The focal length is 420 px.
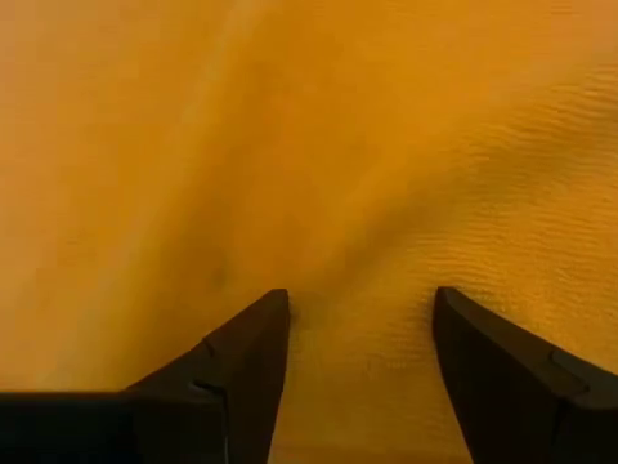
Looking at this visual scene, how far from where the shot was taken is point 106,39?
4.93 inches

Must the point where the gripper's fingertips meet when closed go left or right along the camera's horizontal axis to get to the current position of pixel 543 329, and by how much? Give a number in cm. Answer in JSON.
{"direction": "right", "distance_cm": 4.2}

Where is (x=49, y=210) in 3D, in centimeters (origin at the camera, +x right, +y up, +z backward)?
(-7.6, 0.6, -12.4)

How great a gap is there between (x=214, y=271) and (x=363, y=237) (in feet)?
0.138

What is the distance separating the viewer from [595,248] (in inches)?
3.80

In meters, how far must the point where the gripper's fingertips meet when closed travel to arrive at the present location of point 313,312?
0.014

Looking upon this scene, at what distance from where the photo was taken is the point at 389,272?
0.356 feet

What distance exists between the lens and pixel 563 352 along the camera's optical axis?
0.232ft

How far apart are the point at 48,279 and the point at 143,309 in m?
0.031

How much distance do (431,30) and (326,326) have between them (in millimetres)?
84

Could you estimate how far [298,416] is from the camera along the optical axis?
107mm

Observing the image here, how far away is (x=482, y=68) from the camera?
0.353 ft

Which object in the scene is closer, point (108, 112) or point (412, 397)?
point (412, 397)

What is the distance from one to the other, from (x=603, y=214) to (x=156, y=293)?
116 mm

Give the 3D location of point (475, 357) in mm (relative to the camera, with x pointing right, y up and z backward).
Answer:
(33, -25, -81)

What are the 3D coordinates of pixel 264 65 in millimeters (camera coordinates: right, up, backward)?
(-12, 47, -119)

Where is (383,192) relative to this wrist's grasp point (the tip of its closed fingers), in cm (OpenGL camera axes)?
(0.4, 2.9, -0.1)

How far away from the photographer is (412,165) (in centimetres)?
10.8

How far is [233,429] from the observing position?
6.2 cm

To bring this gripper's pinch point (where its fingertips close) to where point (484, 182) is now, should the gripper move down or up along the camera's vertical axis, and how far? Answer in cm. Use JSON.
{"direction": "up", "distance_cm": 3.2}

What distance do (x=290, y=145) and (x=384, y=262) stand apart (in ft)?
0.137

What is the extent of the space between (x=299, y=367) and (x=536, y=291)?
2.47 inches

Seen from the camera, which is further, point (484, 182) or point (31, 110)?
point (31, 110)

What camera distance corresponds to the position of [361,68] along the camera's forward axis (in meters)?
0.115
